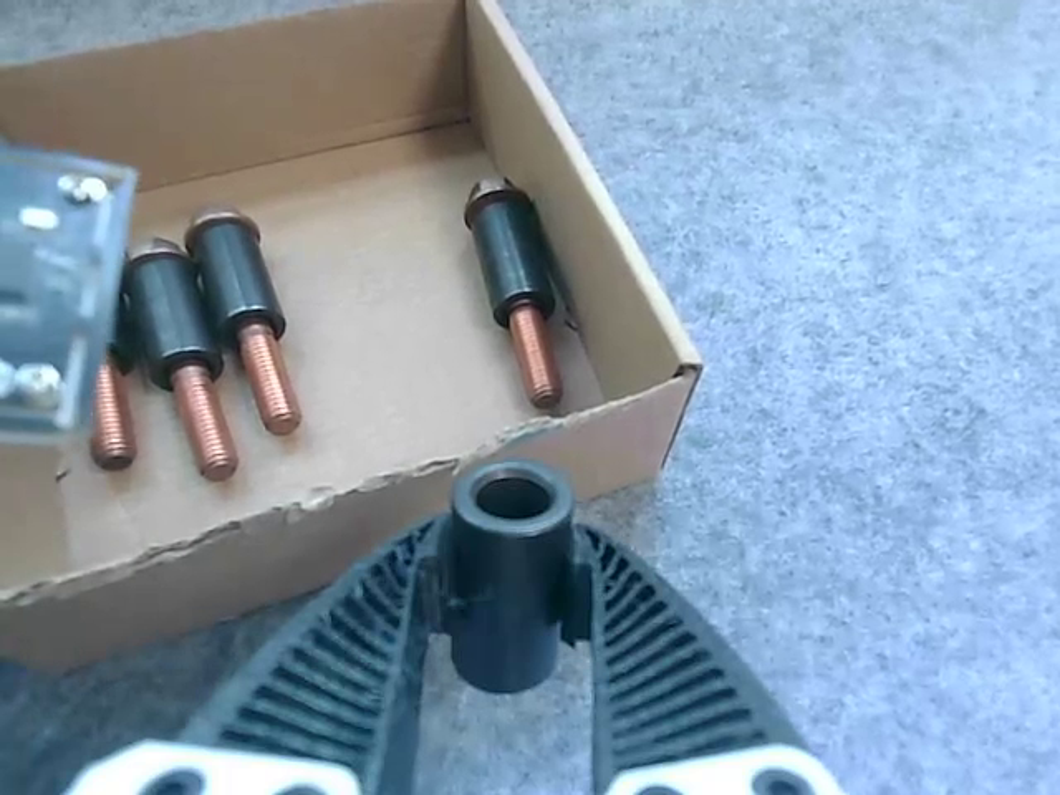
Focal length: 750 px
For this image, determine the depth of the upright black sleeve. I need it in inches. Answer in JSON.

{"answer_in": 4.5}

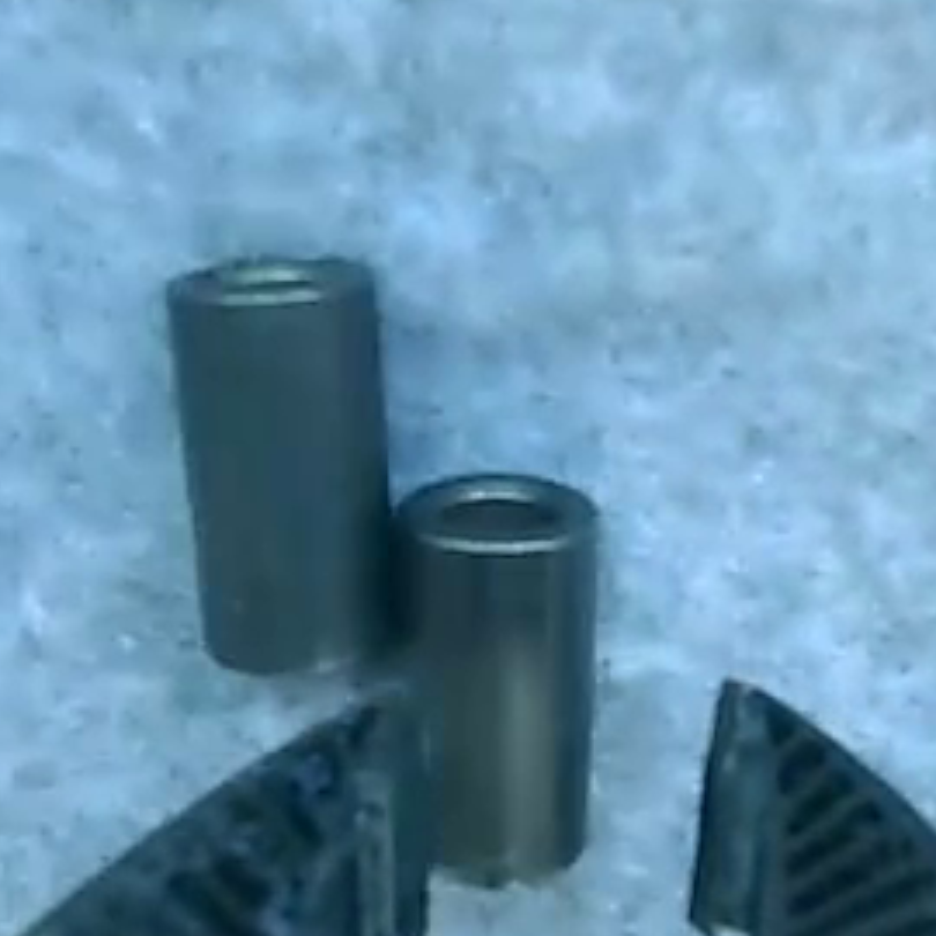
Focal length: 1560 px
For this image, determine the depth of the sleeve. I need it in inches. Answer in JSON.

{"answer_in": 5.3}

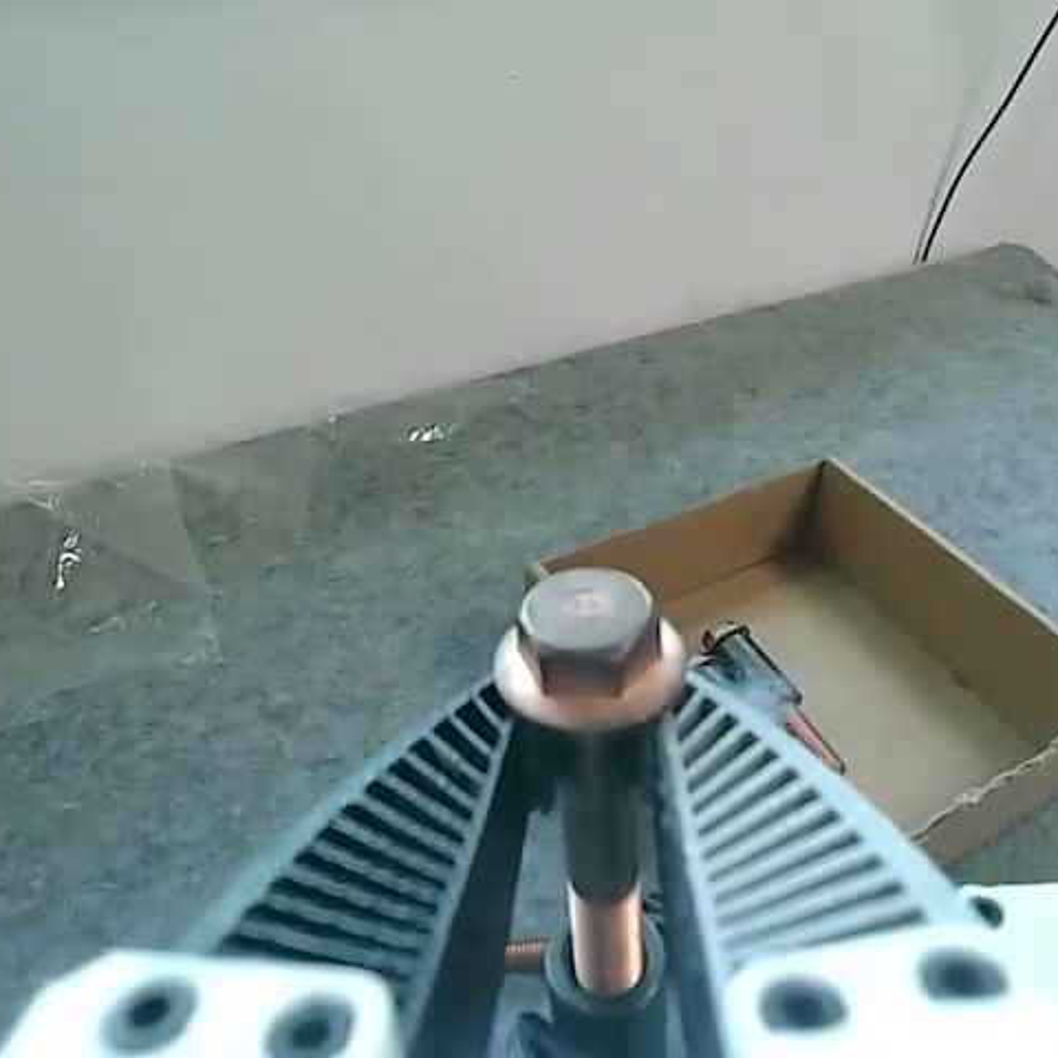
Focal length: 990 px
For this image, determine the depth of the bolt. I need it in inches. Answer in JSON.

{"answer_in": 4.3}

